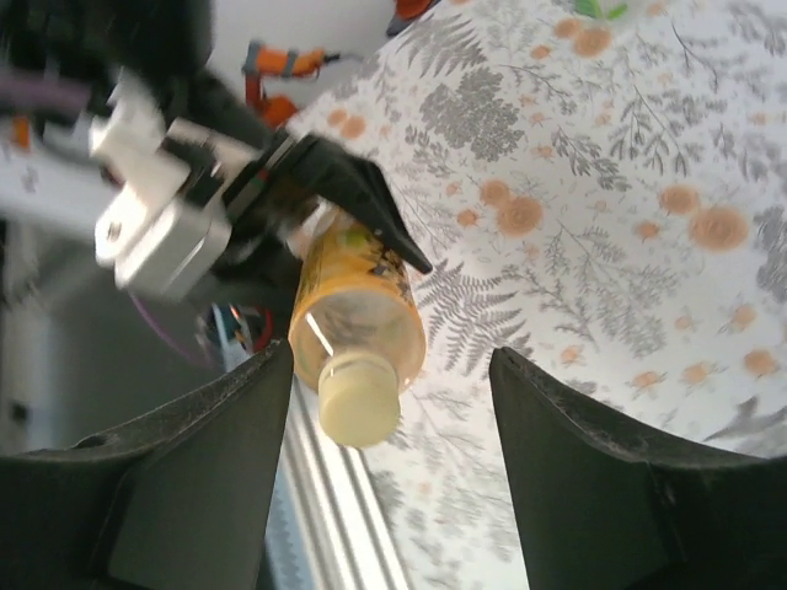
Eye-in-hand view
**To pick up the pale yellow cap at pixel (359, 381), how wide is it across? Report lengths in m. Answer in JSON.**
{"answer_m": 0.028}

**If I'm looking through this camera, how far away is the pale yellow cap at pixel (359, 381)? Report lengths in m. Answer in JSON.**
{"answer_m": 0.174}

